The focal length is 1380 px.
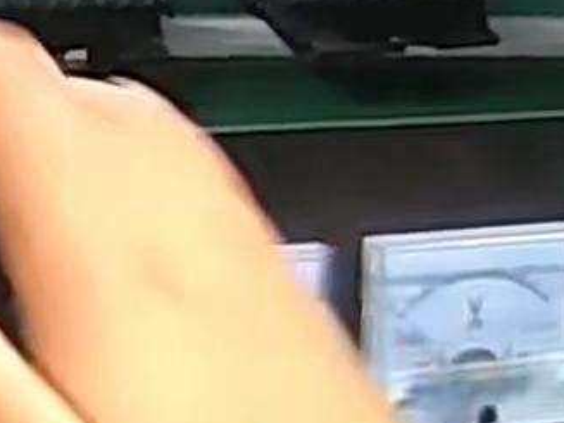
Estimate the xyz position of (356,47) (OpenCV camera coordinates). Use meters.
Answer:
(0.049, -0.109, 0.917)

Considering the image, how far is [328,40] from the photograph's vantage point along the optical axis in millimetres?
917

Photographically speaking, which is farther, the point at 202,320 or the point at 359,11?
the point at 359,11

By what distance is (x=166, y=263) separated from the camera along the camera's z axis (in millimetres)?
215

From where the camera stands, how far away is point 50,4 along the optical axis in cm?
84.5

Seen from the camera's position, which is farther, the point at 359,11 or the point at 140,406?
the point at 359,11

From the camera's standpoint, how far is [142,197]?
220 millimetres

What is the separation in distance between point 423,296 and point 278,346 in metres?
0.15

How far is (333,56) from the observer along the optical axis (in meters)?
0.92

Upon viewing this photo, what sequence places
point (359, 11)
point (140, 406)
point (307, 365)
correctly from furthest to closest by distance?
point (359, 11) → point (307, 365) → point (140, 406)

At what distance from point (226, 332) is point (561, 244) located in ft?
0.63

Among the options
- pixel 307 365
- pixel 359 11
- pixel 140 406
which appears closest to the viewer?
pixel 140 406

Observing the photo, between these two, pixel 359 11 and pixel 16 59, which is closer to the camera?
pixel 16 59

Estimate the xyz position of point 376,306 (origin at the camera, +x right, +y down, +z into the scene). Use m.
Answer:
(0.025, 0.025, 0.368)

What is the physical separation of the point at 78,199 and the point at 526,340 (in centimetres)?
20.2

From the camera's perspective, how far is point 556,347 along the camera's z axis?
390 millimetres

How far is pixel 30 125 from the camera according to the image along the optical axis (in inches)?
8.67

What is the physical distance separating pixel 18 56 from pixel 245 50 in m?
0.69

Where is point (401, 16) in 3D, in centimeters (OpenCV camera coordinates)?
(8.0, -13.2, 93.1)

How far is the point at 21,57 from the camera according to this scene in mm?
230

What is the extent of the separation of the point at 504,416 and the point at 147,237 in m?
0.19

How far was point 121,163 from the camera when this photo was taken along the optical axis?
222 mm

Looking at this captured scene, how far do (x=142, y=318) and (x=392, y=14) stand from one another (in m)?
0.74
